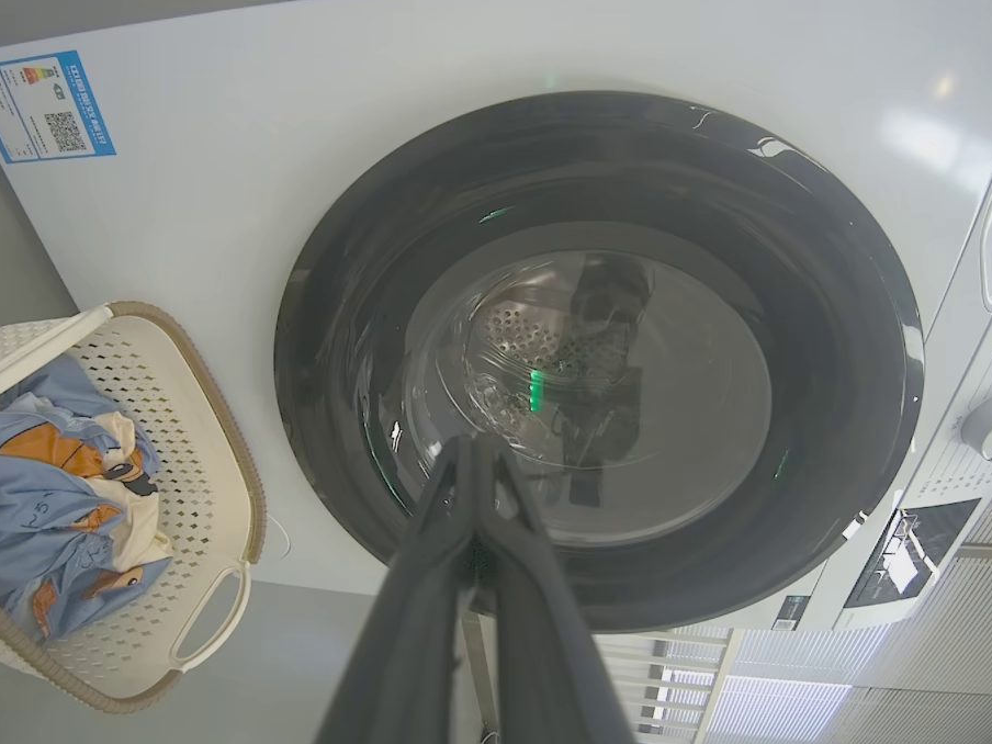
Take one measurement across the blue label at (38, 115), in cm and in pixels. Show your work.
Physical size: about 5.8 cm
Edges: (29, 58), (46, 159)
Apparent size = sqrt((46 - 29)^2 + (159 - 58)^2) = 102 px
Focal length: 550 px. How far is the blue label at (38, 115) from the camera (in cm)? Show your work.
Distance = focal length * physical size / apparent size = 550 * 5.8 / 102 = 31.3 cm
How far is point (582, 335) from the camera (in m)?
0.43
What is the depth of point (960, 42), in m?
0.27
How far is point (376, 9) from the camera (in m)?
0.28
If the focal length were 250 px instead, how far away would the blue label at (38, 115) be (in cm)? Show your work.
Distance = focal length * physical size / apparent size = 250 * 5.8 / 102 = 14.2 cm
